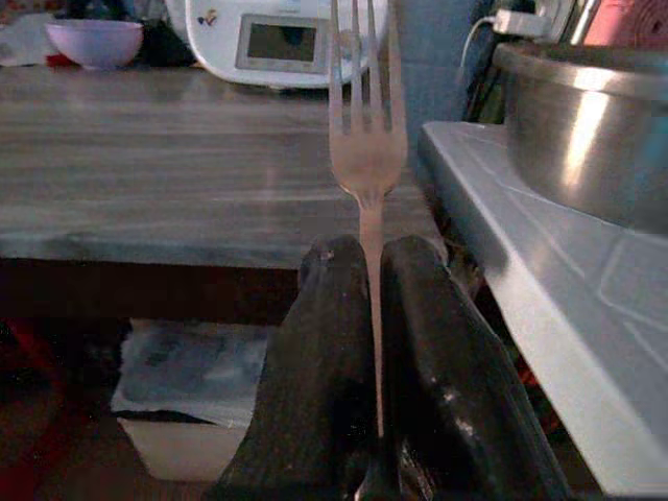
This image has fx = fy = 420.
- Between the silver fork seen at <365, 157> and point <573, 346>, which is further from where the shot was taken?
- point <573, 346>
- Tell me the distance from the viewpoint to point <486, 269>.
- 29.3cm
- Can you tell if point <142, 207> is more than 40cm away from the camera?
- no
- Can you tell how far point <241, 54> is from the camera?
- 56.6cm
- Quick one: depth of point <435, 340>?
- 6.2cm
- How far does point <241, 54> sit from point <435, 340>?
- 58.9cm
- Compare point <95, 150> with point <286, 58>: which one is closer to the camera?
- point <95, 150>
